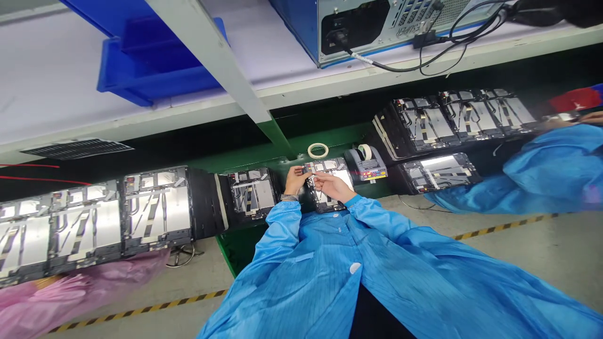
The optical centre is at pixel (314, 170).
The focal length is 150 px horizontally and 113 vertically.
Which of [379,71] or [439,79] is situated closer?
[379,71]

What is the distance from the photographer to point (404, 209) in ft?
4.509

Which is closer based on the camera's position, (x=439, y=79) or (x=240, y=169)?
(x=240, y=169)

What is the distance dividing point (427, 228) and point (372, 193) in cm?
34.1

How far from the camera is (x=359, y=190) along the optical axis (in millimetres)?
729

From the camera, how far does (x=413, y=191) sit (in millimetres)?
529

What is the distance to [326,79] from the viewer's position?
1.062 feet

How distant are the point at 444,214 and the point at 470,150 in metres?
1.048

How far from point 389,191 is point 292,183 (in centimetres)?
46.2

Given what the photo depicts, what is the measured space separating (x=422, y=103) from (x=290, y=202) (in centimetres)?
59.8

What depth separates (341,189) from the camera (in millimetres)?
440

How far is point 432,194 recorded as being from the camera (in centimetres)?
100.2

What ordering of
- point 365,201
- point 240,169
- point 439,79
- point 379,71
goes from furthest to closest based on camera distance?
point 439,79 > point 240,169 > point 365,201 > point 379,71

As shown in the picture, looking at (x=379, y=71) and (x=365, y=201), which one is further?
(x=365, y=201)

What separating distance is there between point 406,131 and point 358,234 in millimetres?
415

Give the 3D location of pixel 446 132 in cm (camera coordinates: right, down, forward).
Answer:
(41.1, -15.8, 46.1)

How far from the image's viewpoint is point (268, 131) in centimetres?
39.3

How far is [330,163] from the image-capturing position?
1.801 feet

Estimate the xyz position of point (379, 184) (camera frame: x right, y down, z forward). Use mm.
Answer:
(308, 86, 703)

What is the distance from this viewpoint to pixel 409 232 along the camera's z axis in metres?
0.350

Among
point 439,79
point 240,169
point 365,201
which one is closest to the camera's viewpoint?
point 365,201

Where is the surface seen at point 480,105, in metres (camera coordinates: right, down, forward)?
(0.547, -0.284, 0.487)

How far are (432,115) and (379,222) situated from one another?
47.2cm
